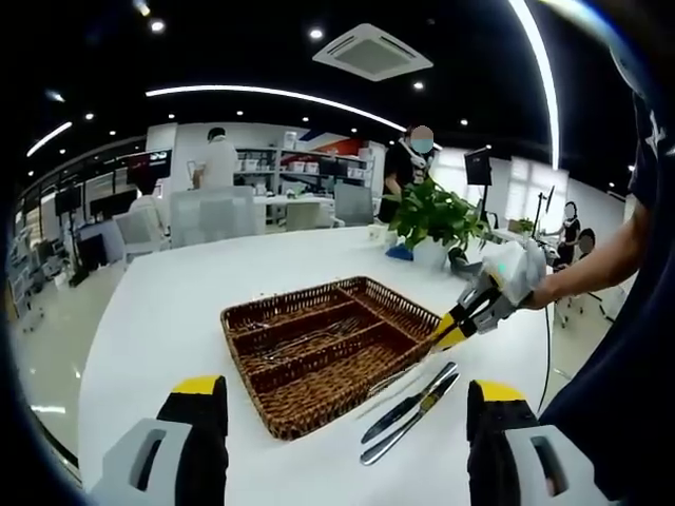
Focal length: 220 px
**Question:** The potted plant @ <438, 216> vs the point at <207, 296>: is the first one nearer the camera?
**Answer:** No.

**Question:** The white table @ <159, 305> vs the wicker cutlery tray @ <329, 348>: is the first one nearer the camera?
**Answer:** No.

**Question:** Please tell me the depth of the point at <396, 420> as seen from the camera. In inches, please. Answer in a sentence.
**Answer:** In this image, the depth of the point at <396, 420> is roughly 9.4 inches.

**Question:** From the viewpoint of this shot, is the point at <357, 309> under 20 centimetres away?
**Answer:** No.

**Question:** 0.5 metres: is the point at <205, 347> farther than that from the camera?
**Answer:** No.

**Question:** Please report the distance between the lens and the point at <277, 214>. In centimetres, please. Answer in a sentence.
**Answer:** The point at <277, 214> lies at roughly 407.3 centimetres from the camera.

